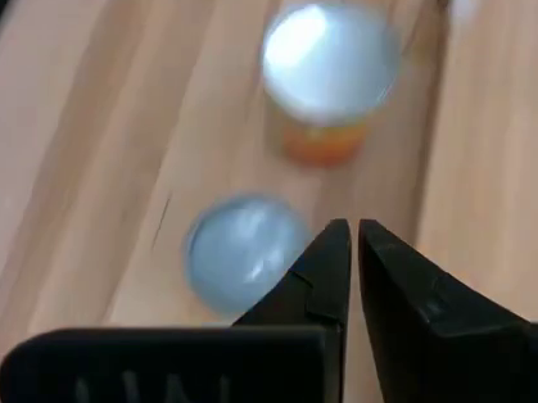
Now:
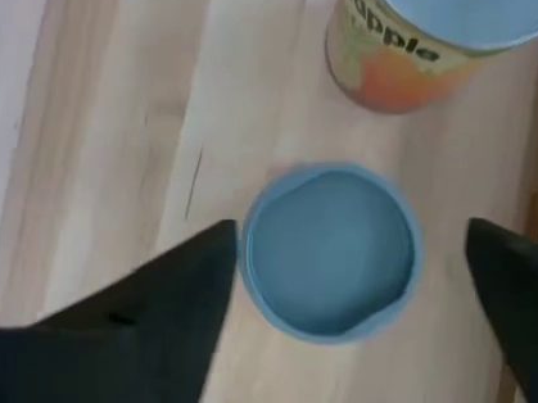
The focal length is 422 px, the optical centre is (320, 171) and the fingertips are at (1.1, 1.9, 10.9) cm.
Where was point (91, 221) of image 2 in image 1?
[84, 240]
